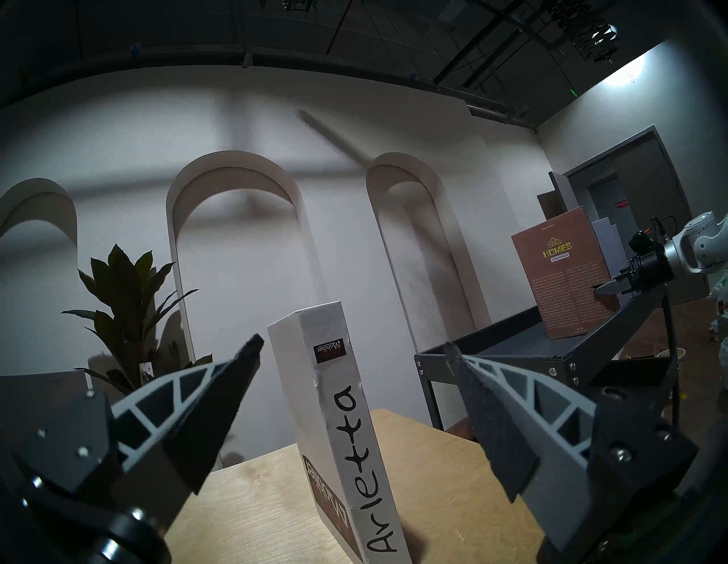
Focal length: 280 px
1. If I drew a straight line from the point at [143, 113] to the point at [564, 118], how long would it be, in centimetres? Write numbers in words.
Four hundred eighty-two centimetres.
2. Distance of the point at [564, 118] from the lens, in centimetres? Write numbers in words.
Three hundred thirty-three centimetres.
3. For my depth test, please say which of the point at [282, 321] and the point at [429, 481] is the farther object.
The point at [429, 481].
4. how far away is the point at [507, 218] from the camera in this shot
Give it in centimetres. Write numbers in words.
Two hundred fifty-eight centimetres.
